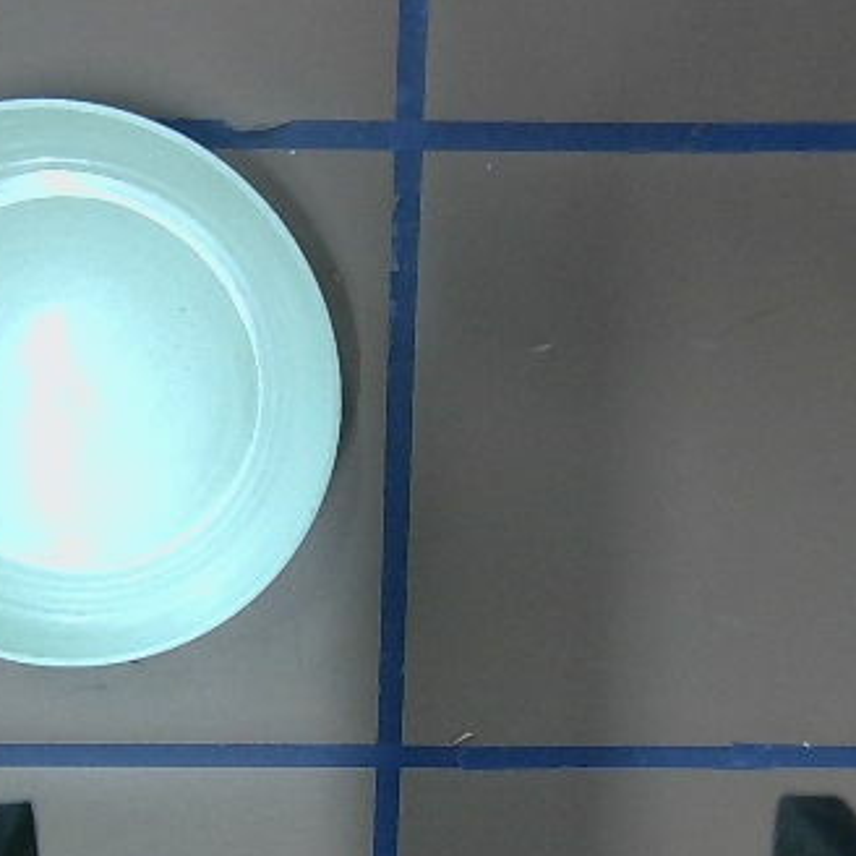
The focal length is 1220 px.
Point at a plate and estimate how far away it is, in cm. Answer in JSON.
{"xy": [61, 377], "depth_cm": 44.2}
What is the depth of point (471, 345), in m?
0.445
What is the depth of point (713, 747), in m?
0.490
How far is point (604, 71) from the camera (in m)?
0.419
